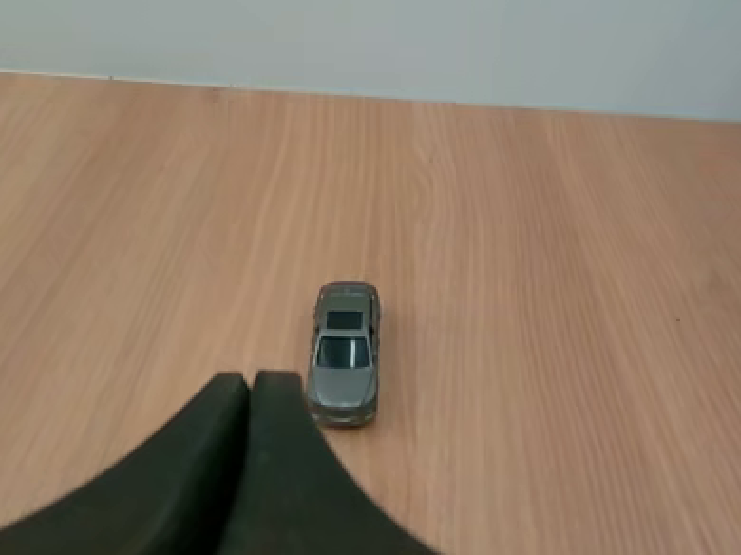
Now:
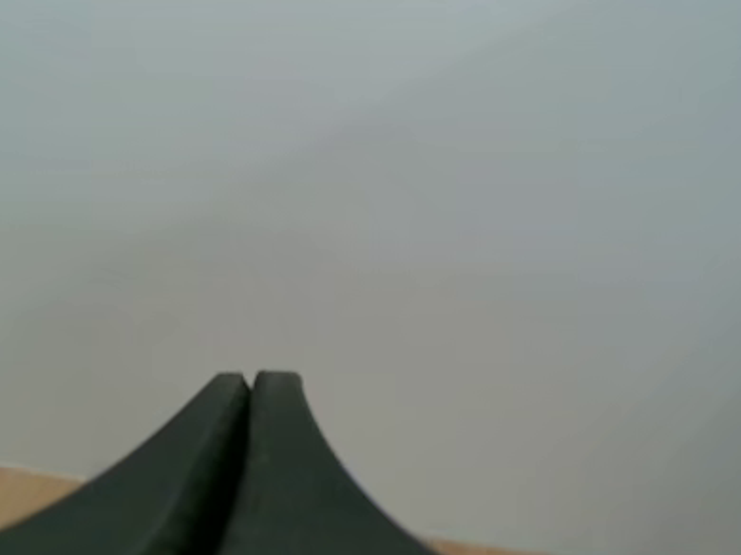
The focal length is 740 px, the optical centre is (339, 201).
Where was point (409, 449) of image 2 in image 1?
[469, 1]
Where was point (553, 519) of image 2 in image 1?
[638, 72]
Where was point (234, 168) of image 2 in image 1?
out of view
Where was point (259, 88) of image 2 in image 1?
out of view
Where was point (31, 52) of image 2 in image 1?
out of view
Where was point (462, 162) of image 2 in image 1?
out of view
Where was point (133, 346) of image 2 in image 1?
out of view
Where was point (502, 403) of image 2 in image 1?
out of view
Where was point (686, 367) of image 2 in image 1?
out of view
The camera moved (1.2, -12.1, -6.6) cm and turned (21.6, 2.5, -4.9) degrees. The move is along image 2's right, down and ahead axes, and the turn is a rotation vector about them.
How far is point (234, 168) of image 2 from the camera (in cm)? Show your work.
Match in image 1: out of view, so can't triangulate
Depth ~ 48.7 cm
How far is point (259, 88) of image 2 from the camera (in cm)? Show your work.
Match in image 1: out of view, so can't triangulate
Depth ~ 47.4 cm
